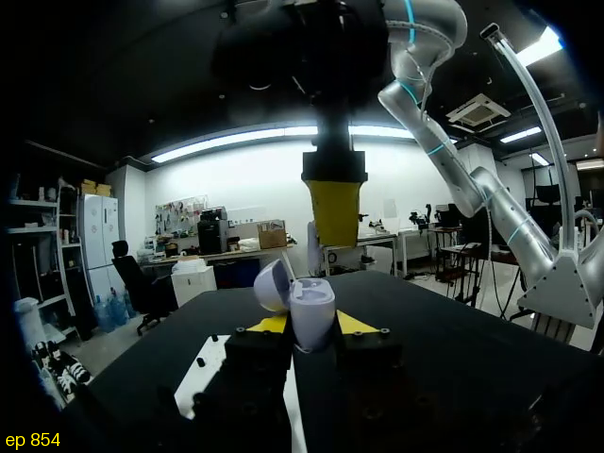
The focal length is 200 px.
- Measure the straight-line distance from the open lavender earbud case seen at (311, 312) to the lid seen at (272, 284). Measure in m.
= 0.02
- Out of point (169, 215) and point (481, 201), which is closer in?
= point (481, 201)
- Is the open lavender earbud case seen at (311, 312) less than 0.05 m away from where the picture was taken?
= no
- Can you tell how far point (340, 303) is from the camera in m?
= 0.46
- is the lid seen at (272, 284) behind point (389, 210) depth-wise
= no
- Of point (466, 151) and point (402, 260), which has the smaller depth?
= point (402, 260)
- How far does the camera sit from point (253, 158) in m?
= 3.03
